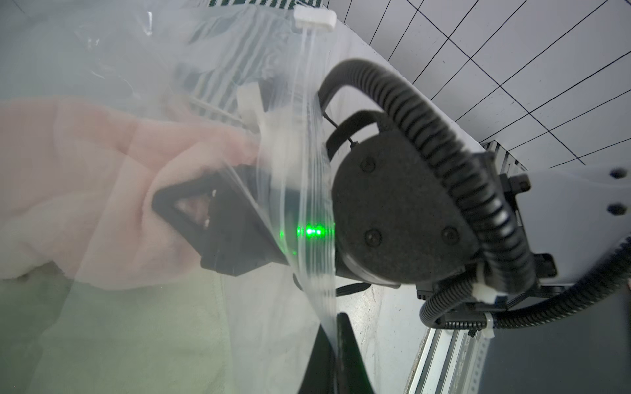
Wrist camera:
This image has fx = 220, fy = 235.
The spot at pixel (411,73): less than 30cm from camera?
no
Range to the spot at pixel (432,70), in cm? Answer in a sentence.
That's 48.4cm.
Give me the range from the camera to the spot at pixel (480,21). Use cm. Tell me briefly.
38.9cm from the camera.
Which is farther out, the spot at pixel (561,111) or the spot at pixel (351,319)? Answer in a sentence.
The more distant is the spot at pixel (561,111).
